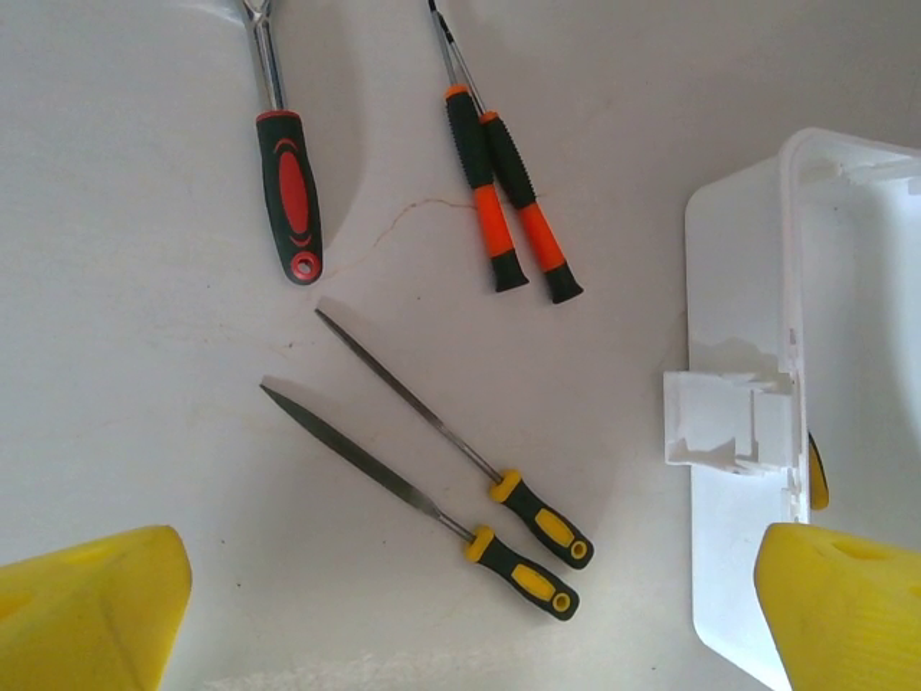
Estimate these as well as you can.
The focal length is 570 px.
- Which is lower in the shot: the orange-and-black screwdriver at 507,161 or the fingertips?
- The fingertips
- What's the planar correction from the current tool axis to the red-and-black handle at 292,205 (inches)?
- 2.6 in left; 1.0 in up
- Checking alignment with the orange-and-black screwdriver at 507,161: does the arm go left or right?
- Right
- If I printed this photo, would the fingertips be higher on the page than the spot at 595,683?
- Yes
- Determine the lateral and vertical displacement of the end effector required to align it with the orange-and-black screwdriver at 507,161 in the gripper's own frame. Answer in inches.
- 0.7 in right; 1.4 in up
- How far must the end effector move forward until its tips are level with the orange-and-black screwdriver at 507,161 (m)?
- 0.200 m
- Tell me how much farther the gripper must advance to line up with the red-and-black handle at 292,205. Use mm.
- 148 mm
